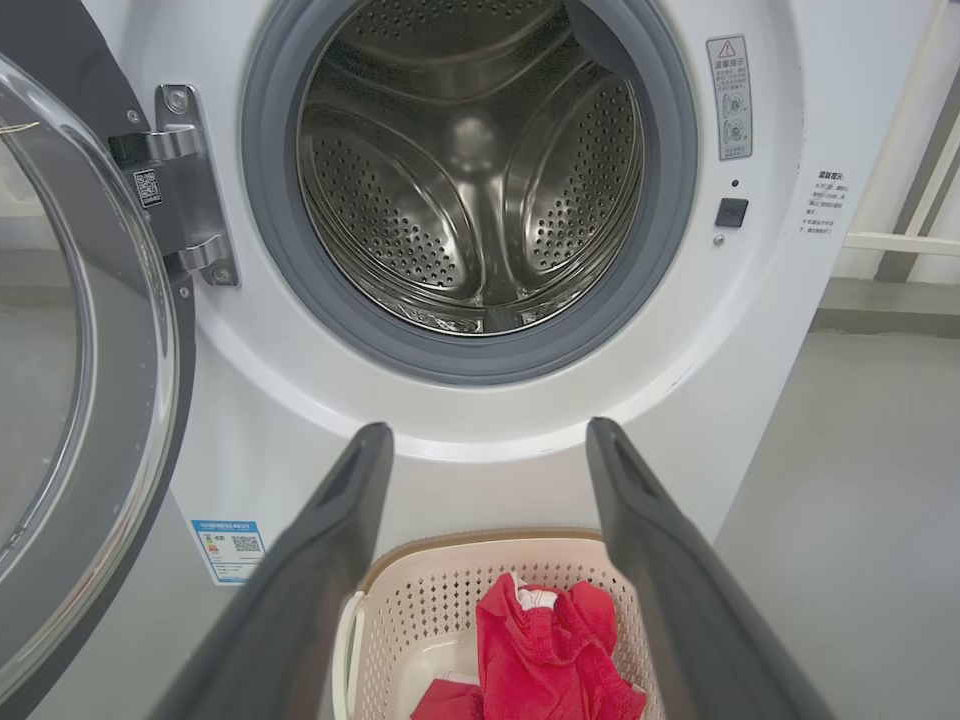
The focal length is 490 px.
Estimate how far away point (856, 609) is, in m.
0.643
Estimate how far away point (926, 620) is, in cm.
64.1
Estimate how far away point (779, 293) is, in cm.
39.7
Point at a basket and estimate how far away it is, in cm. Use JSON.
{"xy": [405, 631], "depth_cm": 51.2}
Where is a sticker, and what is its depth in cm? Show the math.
Pixel: (729, 63)
Edge pixels: (725, 37), (739, 158)
Size in the image = √((739 − 725)² + (158 − 37)²) = 122 px
Real size ≈ 7.9 cm
Depth = focal length × real size / size in the image = 490 × 7.9 / 122 = 31.7 cm
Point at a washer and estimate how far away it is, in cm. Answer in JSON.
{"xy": [231, 173], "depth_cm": 34.2}
